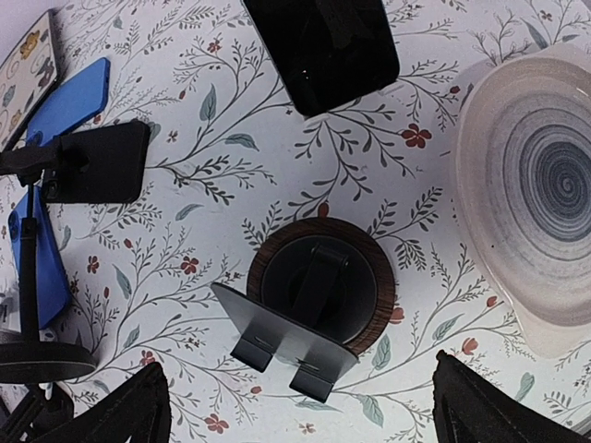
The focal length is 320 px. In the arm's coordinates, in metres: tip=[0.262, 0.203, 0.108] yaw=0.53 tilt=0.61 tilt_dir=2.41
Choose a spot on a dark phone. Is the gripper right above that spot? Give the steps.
Dark phone: at (331, 50)
Where the gripper would land: (317, 352)
Error right in the image ≈ 0.013 m
Error up in the image ≈ 0.152 m
Image right, in the arm's axes = (cos(yaw), sin(yaw)) = (cos(0.53), sin(0.53)) = (0.863, 0.506)
Image up, in the arm's axes = (-sin(yaw), cos(yaw)) = (-0.506, 0.863)
Move = error right * image right + error up * image up = 0.013 * (0.863, 0.506) + 0.152 * (-0.506, 0.863) = (-0.066, 0.138) m
Goal = tip + move = (0.262, 0.203) + (-0.066, 0.138) = (0.196, 0.341) m
Length of the move = sqrt((-0.066)^2 + 0.138^2) = 0.153 m
Lined up (within 0.02 m)? 0.153 >= 0.02, so no
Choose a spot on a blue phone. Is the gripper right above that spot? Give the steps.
Blue phone: at (54, 295)
Where the gripper would land: (317, 352)
Error right in the image ≈ -0.254 m
Error up in the image ≈ 0.006 m
Image right, in the arm's axes = (cos(yaw), sin(yaw)) = (cos(0.53), sin(0.53)) = (0.863, 0.506)
Image up, in the arm's axes = (-sin(yaw), cos(yaw)) = (-0.506, 0.863)
Move = error right * image right + error up * image up = -0.254 * (0.863, 0.506) + 0.006 * (-0.506, 0.863) = (-0.222, -0.123) m
Goal = tip + move = (0.262, 0.203) + (-0.222, -0.123) = (0.040, 0.080) m
Length of the move = sqrt((-0.222)^2 + (-0.123)^2) = 0.254 m
Lined up (within 0.02 m)? 0.254 >= 0.02, so no
